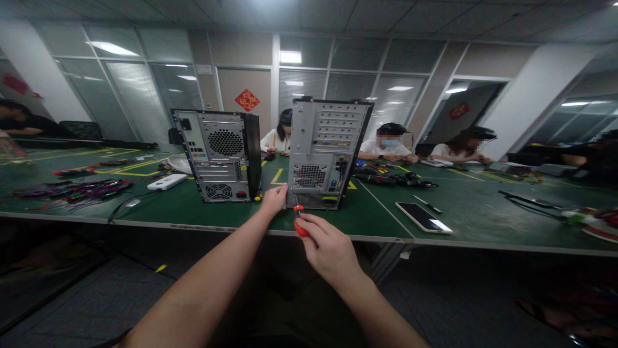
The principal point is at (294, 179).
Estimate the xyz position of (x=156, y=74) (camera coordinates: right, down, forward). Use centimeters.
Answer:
(-252.8, -256.6, 279.7)

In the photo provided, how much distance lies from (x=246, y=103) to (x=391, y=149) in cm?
287.0

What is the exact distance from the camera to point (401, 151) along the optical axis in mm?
1413

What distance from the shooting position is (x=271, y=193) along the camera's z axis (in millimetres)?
452

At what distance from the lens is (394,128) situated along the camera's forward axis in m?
1.260

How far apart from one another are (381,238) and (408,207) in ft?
0.803

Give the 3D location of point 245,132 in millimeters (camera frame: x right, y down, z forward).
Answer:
(-129, -168, 405)

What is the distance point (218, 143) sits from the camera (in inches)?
16.17

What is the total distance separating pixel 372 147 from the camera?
147.2 centimetres

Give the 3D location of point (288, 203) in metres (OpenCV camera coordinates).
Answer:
(-0.018, 0.104, 0.498)

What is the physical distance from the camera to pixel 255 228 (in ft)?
1.134

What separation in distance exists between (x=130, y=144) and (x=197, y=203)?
4.269 feet

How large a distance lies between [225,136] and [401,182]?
0.800 m

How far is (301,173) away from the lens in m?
0.437

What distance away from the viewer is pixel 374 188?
0.697m

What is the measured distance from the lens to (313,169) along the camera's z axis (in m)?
0.431

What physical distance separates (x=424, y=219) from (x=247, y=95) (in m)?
3.497
